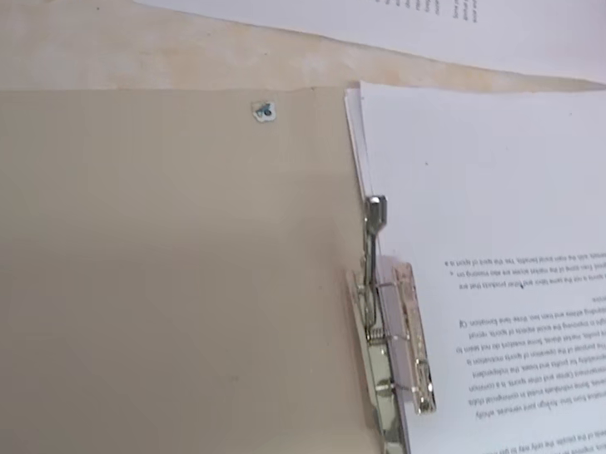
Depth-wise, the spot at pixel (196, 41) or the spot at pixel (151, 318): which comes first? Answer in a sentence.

It looks like the spot at pixel (151, 318) is nearer.

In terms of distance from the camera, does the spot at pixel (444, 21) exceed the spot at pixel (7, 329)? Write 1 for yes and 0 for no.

1

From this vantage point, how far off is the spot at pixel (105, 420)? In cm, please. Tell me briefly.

27.0 centimeters from the camera.

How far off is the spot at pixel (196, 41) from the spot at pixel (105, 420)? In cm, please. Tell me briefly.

Just about 19.2 centimeters.

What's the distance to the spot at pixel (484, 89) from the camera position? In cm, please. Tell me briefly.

Approximately 34.8 centimeters.

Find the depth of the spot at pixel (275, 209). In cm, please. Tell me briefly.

Around 31.0 centimeters.

